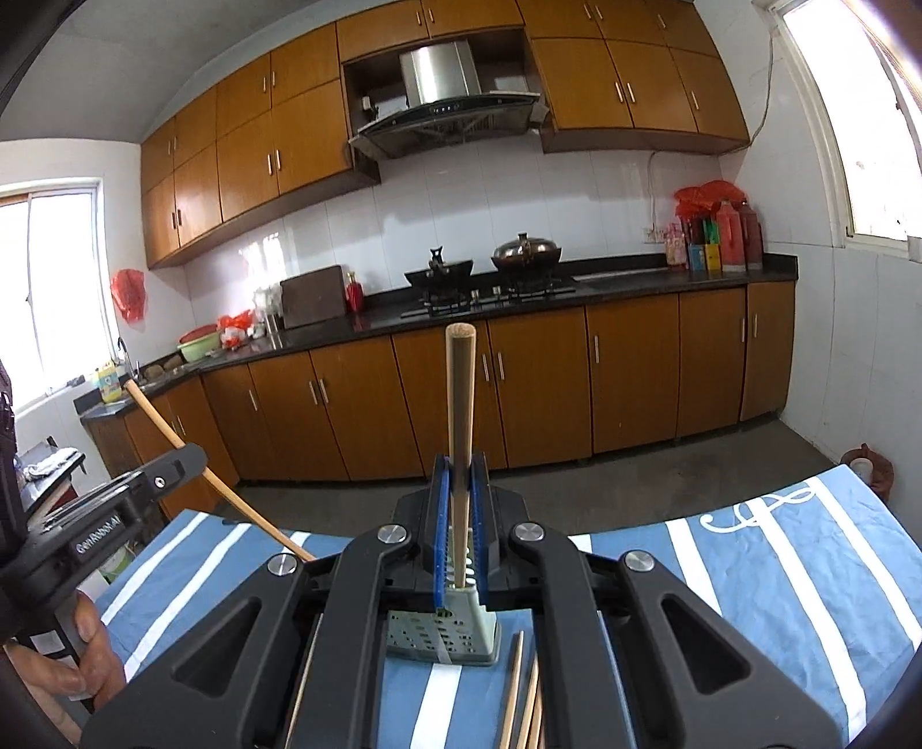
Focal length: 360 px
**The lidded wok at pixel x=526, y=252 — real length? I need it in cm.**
29.3 cm

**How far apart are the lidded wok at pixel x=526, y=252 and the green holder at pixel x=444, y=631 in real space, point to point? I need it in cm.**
140.5 cm

